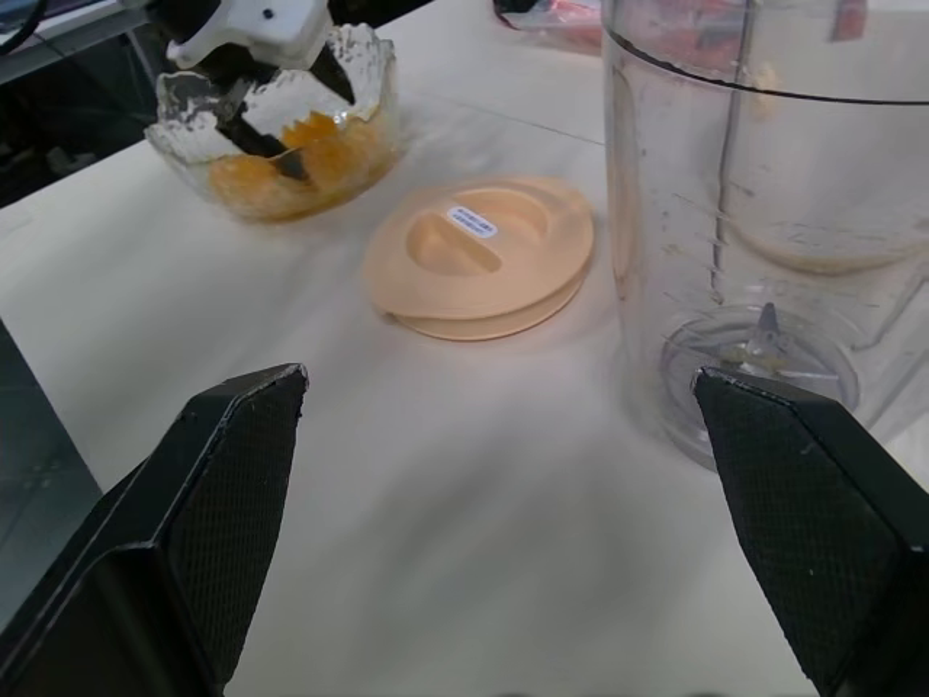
The lid located at [488, 254] is roughly 13 cm across.
